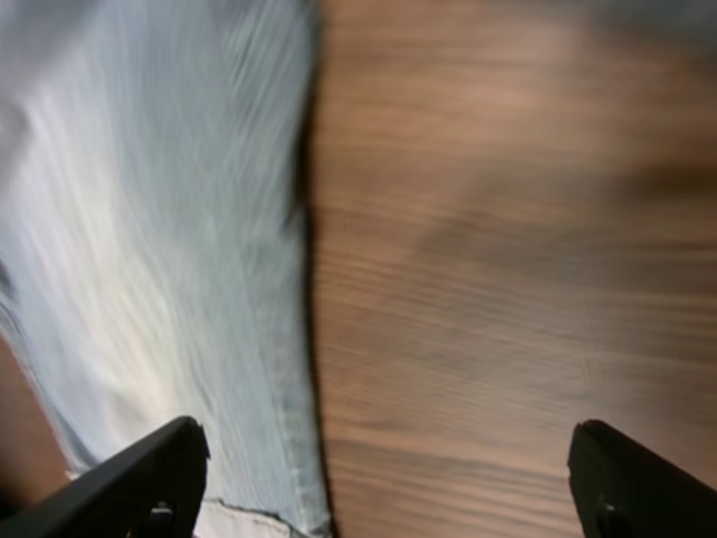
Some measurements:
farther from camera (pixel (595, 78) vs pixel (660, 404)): pixel (660, 404)
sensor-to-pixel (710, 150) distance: 11.7 centimetres
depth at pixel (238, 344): 22.6 centimetres
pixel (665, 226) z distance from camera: 12.8 centimetres
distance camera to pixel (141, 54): 19.1 centimetres
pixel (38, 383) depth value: 33.0 centimetres
